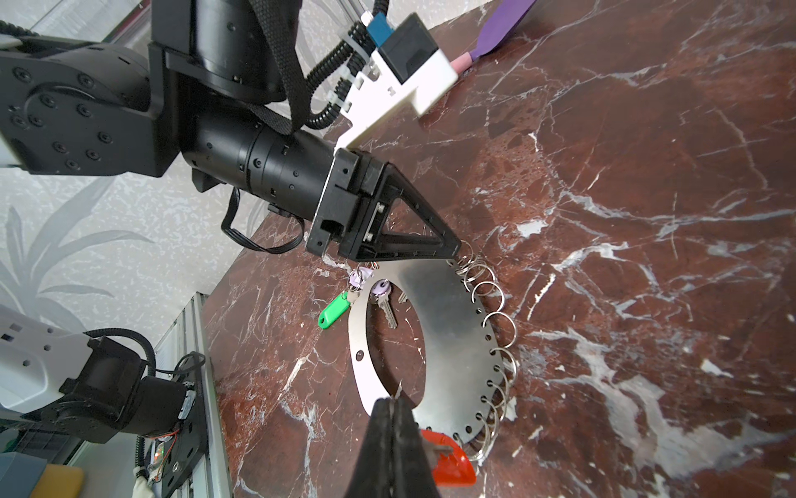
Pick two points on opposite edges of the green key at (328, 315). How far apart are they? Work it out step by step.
Real span ≈ 4.5 cm
Opposite edges: (318, 325), (347, 299)
Span in pixels = sqrt((347 - 318)^2 + (325 - 299)^2) = 39 px
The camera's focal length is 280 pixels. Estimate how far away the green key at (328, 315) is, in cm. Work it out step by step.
Distance from the camera = focal length * real span / span in pixels = 280 * 4.5 / 39 = 32.3 cm
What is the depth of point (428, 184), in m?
0.33
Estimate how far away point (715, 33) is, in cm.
20.6
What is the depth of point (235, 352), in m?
0.41
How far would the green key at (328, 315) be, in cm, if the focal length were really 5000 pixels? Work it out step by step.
Distance from the camera = focal length * real span / span in pixels = 5000 * 4.5 / 39 = 576.9 cm
